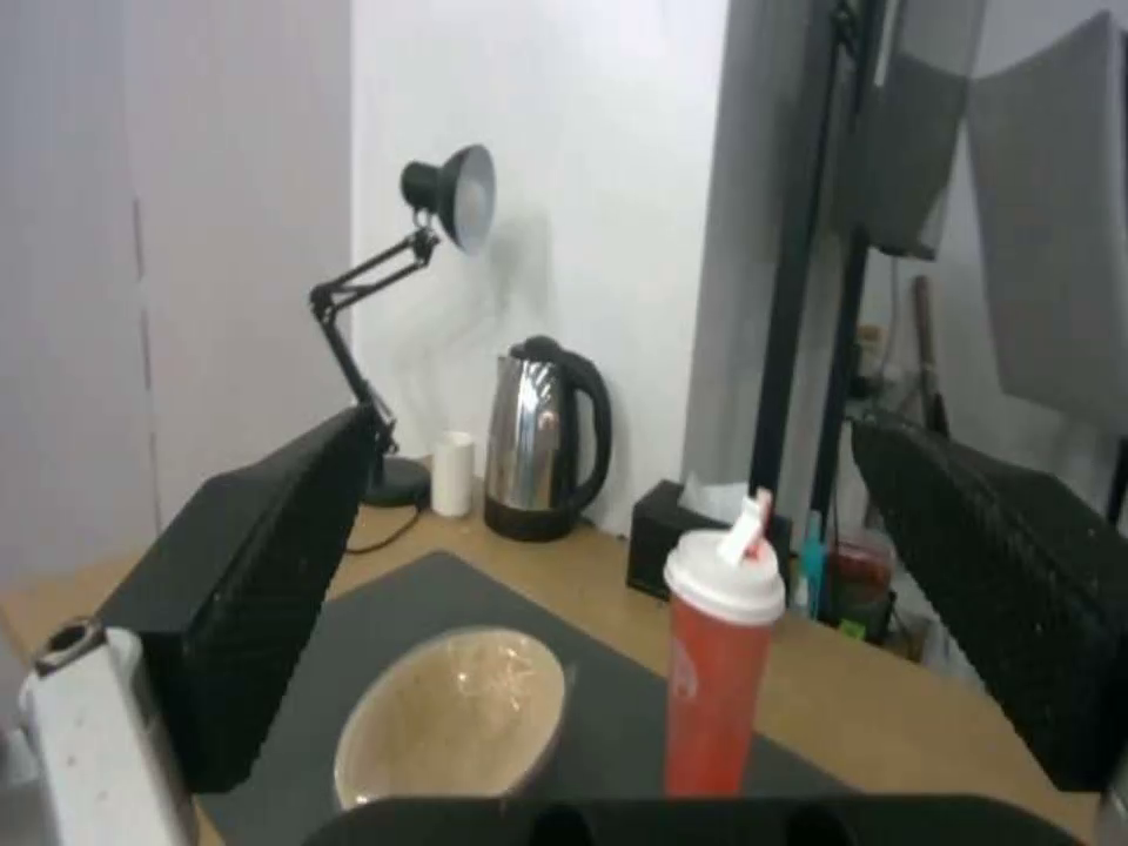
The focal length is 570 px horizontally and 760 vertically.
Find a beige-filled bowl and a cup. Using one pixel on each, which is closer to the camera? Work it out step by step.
Beige-filled bowl: at (460, 720), depth: about 51.4 cm
Cup: at (726, 606), depth: about 39.4 cm
Depths: 39.4 < 51.4
Closer: cup
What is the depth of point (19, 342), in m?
0.979
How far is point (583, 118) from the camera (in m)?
0.924
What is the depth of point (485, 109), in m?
1.046
